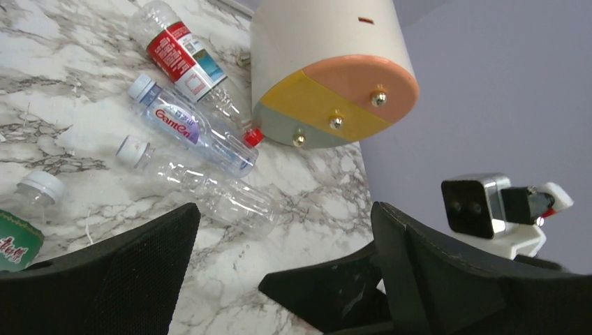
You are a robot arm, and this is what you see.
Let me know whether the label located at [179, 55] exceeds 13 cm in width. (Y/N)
N
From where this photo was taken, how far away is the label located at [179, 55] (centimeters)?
38.7 cm
